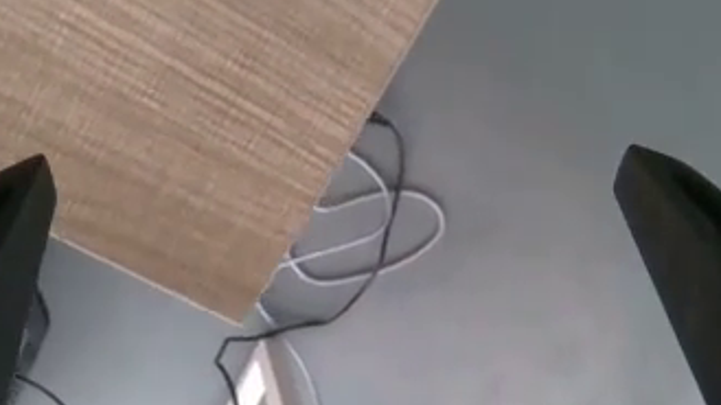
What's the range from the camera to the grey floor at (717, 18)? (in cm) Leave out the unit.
113.9

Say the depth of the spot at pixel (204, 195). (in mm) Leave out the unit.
254

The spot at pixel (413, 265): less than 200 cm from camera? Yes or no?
Yes.

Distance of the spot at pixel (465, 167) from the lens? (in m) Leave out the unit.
1.088

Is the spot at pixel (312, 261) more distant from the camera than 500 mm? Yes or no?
Yes.

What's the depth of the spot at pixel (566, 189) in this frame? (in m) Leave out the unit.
1.141

